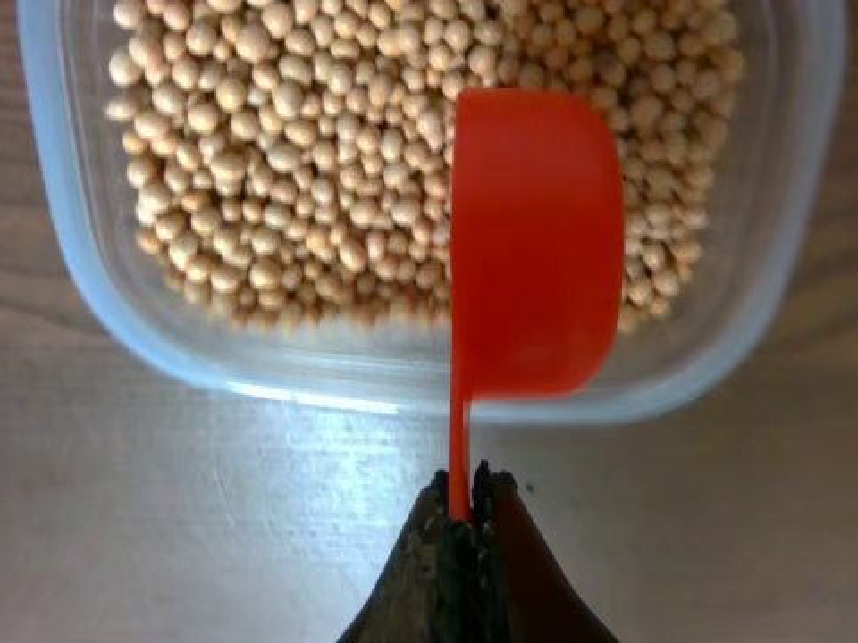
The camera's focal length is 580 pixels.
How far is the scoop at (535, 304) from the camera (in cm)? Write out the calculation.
Physical span ~ 2.7 cm
Opposite edges: (452, 304), (617, 305)
Span in the image = sqrt((617 - 452)**2 + (305 - 304)**2) = 165 px
Depth = focal length * physical span / span in the image = 580 * 2.7 / 165 = 9.5 cm
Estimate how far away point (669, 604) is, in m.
0.251
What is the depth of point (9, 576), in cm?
25.9
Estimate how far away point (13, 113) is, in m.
0.187
